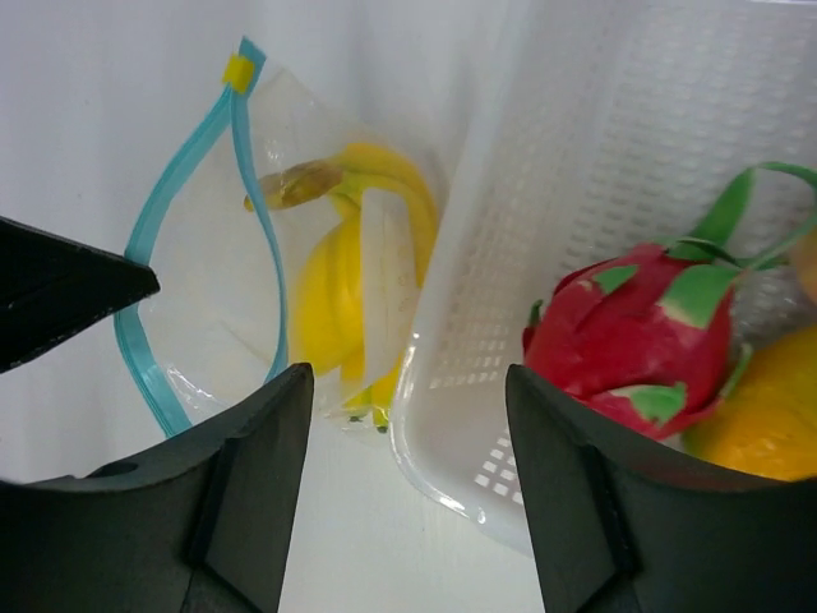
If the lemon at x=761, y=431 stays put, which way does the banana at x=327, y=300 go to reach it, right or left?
right

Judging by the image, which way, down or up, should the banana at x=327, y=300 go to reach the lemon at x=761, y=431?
down

